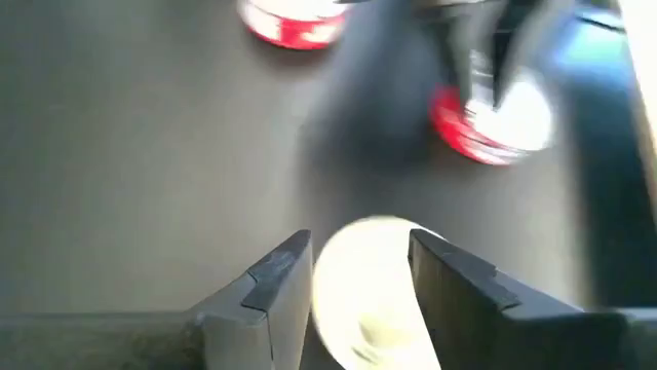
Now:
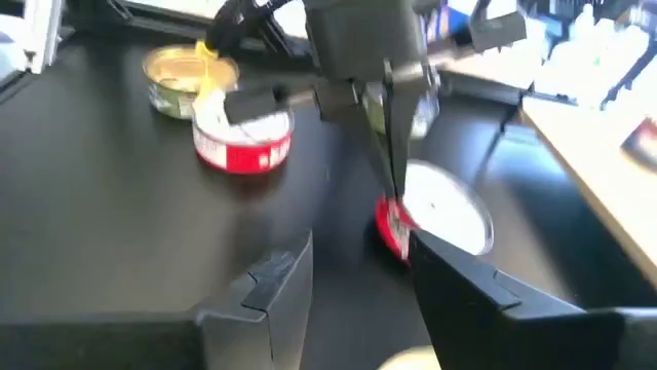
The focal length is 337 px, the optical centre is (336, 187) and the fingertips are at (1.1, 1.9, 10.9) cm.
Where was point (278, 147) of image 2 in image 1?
[333, 23]
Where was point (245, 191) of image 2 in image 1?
[294, 65]
